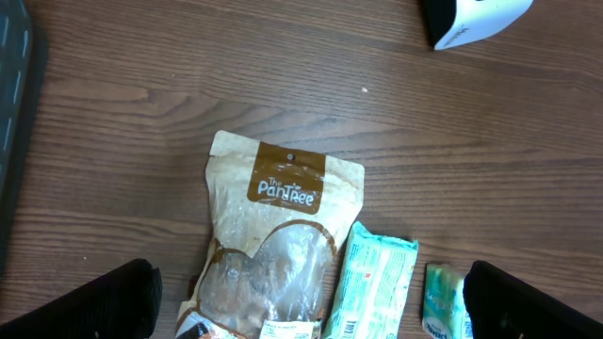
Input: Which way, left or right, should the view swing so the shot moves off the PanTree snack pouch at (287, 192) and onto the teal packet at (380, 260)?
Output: right
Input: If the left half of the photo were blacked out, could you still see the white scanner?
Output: yes
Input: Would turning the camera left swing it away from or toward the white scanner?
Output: away from
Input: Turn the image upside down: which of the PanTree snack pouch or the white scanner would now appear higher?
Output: the PanTree snack pouch
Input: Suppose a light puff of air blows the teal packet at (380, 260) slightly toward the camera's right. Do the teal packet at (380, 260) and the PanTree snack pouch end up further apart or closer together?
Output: further apart
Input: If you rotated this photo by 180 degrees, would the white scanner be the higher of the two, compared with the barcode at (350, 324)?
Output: no
